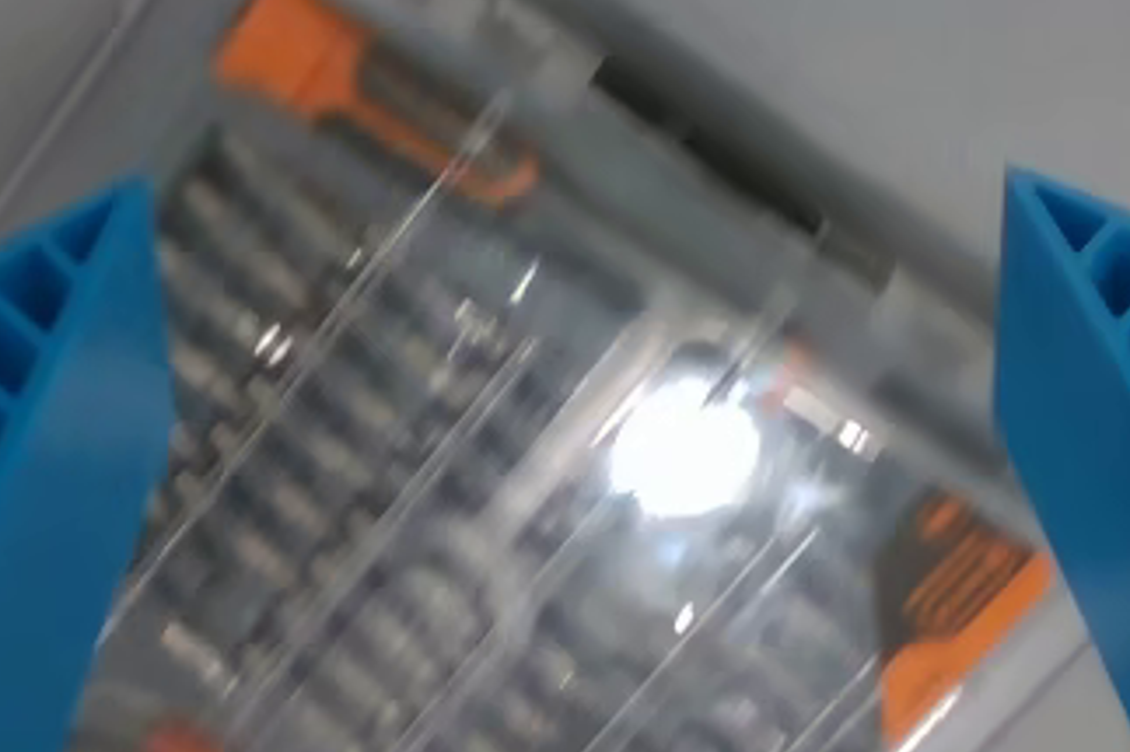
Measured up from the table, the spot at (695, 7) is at 0 centimetres.
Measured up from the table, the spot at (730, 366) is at 2 centimetres.
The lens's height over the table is 29 centimetres.
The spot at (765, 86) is 0 centimetres above the table.
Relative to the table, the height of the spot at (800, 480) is 2 centimetres.
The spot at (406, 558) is 2 centimetres above the table.
